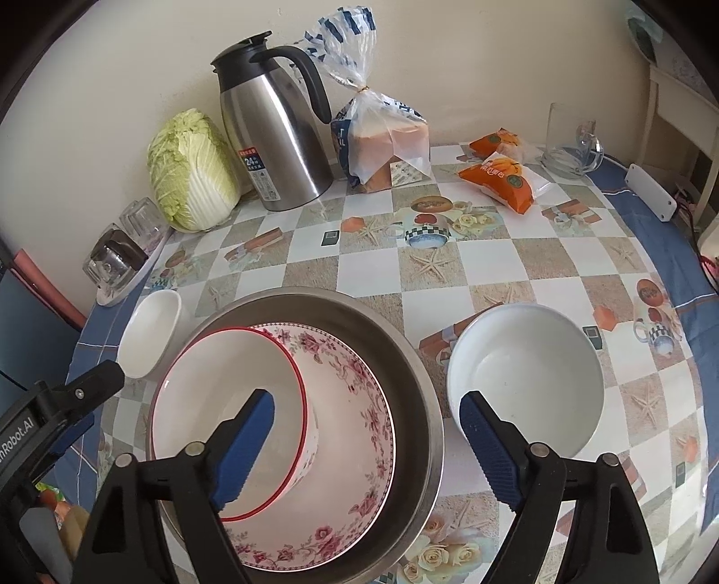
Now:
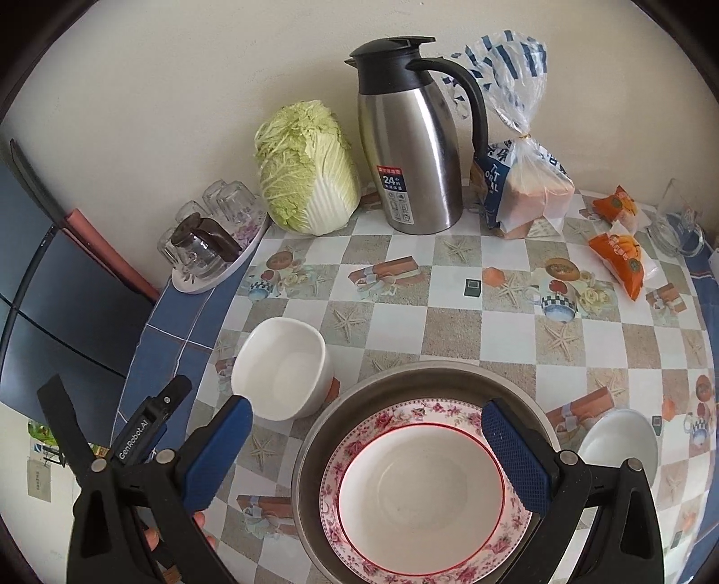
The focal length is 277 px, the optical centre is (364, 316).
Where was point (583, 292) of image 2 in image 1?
[456, 219]
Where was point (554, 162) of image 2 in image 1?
[405, 109]
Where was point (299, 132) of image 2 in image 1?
[175, 135]
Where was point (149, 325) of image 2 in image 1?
[79, 342]
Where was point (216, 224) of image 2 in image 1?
[125, 235]
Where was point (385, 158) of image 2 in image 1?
[246, 144]
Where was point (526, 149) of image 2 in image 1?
[367, 101]
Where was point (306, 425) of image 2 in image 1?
hidden
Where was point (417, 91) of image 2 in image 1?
[262, 77]
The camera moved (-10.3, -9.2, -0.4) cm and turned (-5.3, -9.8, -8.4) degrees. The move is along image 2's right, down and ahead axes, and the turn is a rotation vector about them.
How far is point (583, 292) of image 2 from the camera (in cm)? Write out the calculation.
Match in image 1: (456, 219)
Lens distortion: too large to triangulate
Estimated depth ≈ 27.2 cm
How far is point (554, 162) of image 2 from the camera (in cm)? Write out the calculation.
Match in image 1: (405, 109)
Lens distortion: too large to triangulate
Estimated depth ≈ 25.5 cm
